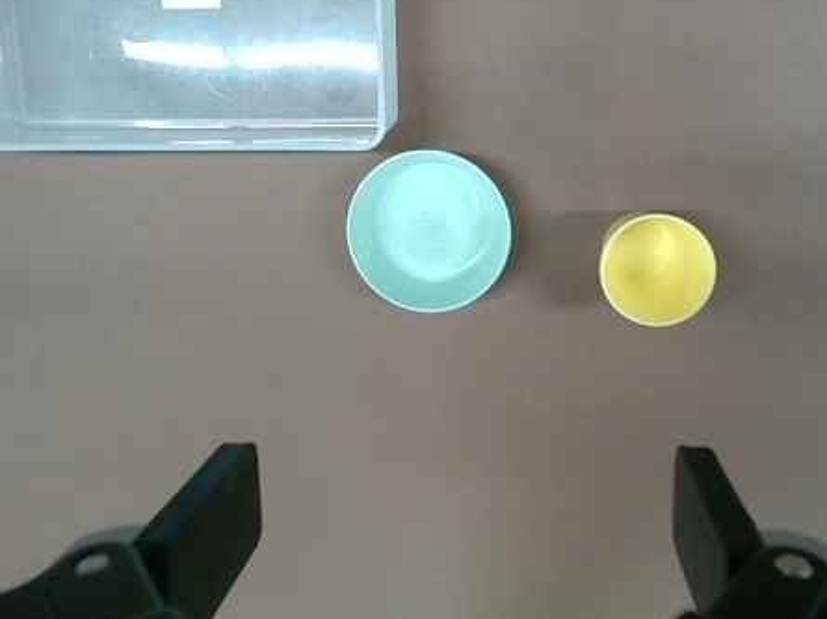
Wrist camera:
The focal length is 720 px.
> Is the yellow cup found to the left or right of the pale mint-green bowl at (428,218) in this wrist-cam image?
right
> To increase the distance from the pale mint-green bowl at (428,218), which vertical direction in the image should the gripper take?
down
